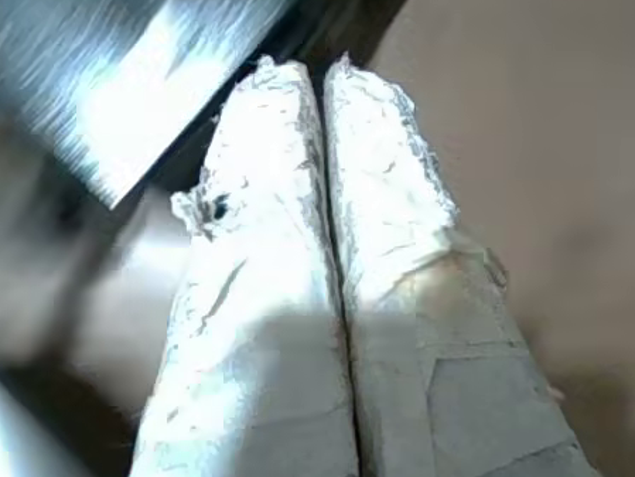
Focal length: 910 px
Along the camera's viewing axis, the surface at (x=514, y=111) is 71 cm out.
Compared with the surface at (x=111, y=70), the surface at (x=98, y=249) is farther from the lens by 15 cm.
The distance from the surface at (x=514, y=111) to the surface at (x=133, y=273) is 32 cm.
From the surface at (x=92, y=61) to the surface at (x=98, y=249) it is 20 cm.
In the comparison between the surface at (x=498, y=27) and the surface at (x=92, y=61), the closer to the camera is the surface at (x=92, y=61).
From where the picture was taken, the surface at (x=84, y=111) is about 56 cm away.
